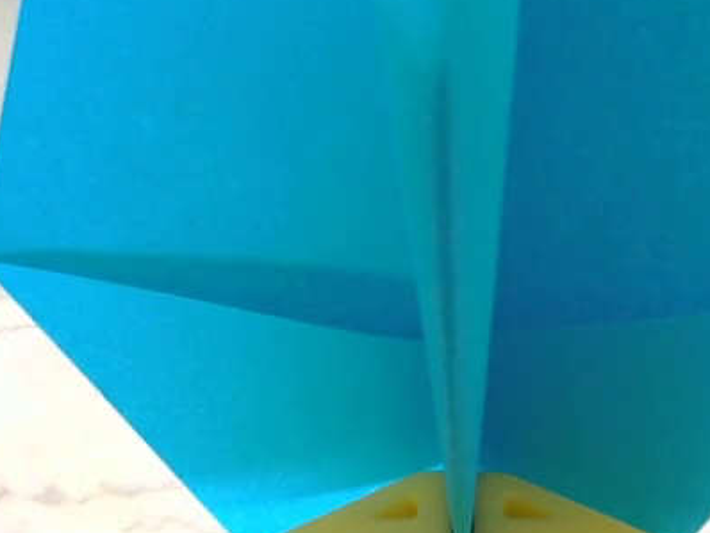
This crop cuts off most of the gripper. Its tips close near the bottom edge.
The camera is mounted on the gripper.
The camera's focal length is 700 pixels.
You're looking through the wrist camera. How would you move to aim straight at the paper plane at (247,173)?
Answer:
2.8 centimeters left, 4.1 centimeters up
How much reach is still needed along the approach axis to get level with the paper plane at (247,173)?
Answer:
1.8 centimeters
